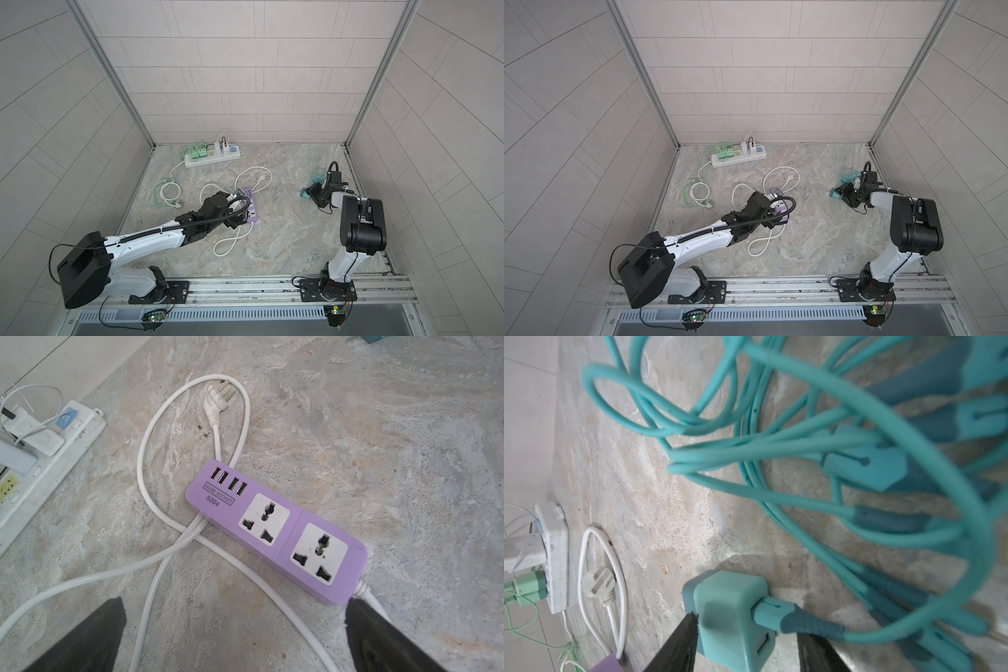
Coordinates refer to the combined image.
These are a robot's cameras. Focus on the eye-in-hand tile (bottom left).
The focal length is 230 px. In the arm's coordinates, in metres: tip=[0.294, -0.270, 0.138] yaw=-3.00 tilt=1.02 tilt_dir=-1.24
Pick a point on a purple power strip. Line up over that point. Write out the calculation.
Purple power strip: at (275, 528)
Where the gripper would land: (277, 616)
Error right in the picture ≈ 0.010 m
Error up in the picture ≈ 0.059 m
Picture right, in the arm's axes = (cos(yaw), sin(yaw)) = (cos(-3.00), sin(-3.00)) = (-0.990, -0.141)
Picture up, in the arm's axes = (-sin(yaw), cos(yaw)) = (0.141, -0.990)
Move = error right · picture right + error up · picture up = 0.010 · (-0.990, -0.141) + 0.059 · (0.141, -0.990) = (-0.002, -0.060) m
Target = tip + move = (0.294, -0.270) + (-0.002, -0.060) = (0.292, -0.330) m
Length of the move = √((-0.002)² + (-0.060)²) = 0.060 m
Lined up before the move (within 0.02 m)? 0.060 ≥ 0.02, so no
